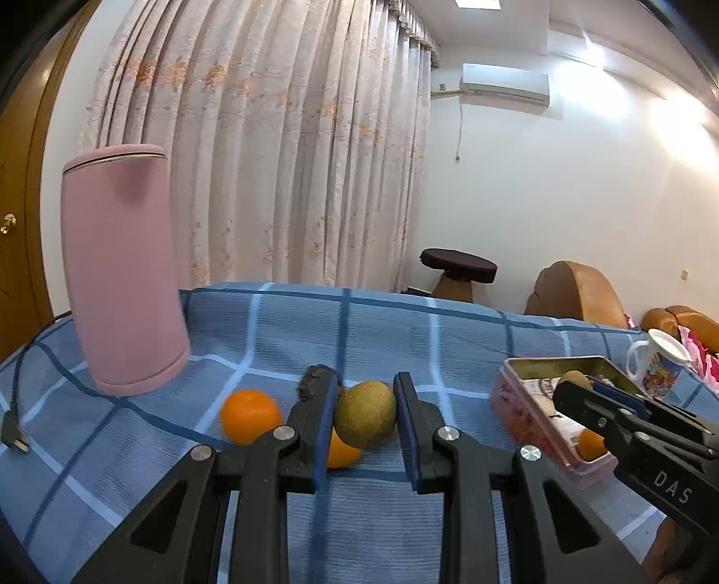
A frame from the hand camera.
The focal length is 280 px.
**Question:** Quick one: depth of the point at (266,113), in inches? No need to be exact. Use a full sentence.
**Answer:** Relative to the camera, the point at (266,113) sits at a depth of 34 inches.

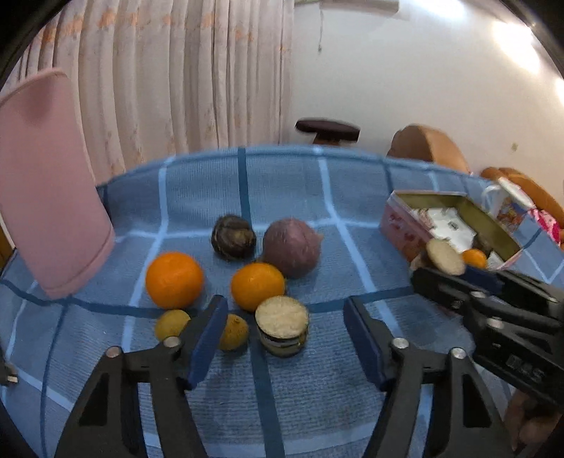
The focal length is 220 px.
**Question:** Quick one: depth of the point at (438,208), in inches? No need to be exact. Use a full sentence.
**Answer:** Relative to the camera, the point at (438,208) sits at a depth of 11 inches.

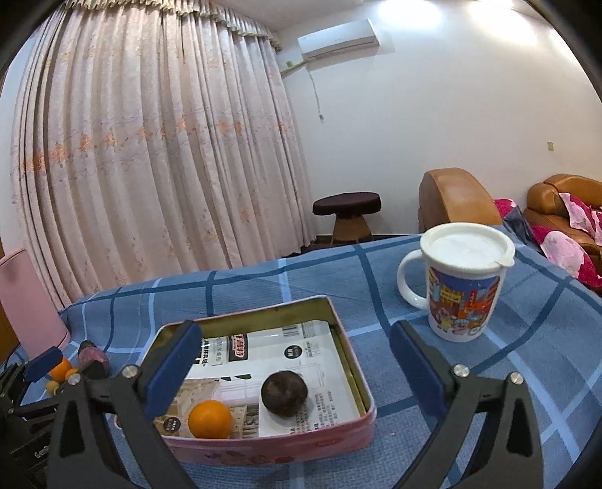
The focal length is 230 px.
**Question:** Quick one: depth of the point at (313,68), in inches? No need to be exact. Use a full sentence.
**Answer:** Relative to the camera, the point at (313,68) sits at a depth of 73 inches.

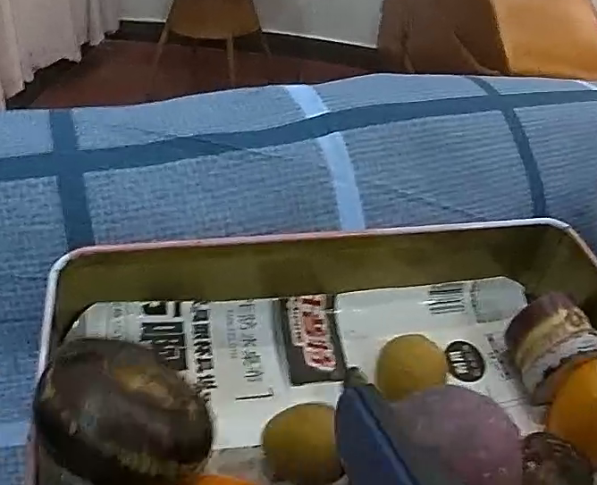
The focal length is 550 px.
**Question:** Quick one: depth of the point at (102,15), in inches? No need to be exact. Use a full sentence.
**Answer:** Relative to the camera, the point at (102,15) sits at a depth of 82 inches.

